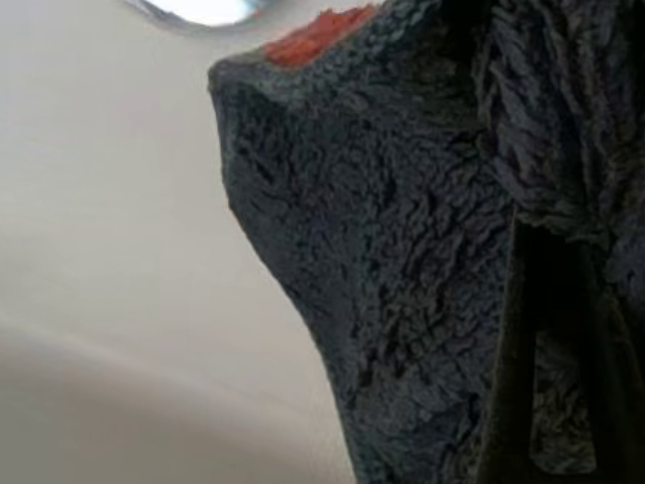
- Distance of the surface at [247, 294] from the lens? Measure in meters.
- About 0.366 meters.
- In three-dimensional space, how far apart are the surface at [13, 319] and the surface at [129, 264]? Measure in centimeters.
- Best guess: 4.9 centimeters.
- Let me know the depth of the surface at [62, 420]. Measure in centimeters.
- Around 38.2 centimeters.
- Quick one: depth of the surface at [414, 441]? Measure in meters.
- I'd say 0.140 meters.
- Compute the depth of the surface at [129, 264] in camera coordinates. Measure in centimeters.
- Roughly 37.9 centimeters.
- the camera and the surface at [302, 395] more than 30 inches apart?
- no
